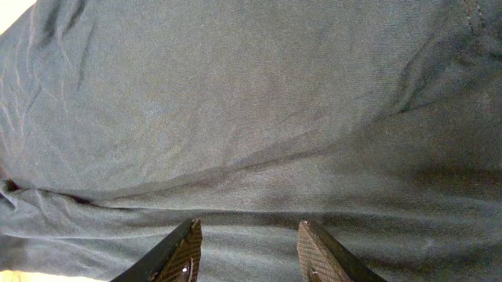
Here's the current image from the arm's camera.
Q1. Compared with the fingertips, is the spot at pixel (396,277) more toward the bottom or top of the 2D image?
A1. bottom

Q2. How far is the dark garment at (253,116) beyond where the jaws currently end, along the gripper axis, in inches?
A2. about 2.9 inches

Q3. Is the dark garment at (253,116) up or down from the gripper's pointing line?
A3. up

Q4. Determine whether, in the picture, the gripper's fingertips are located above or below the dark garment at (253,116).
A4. below

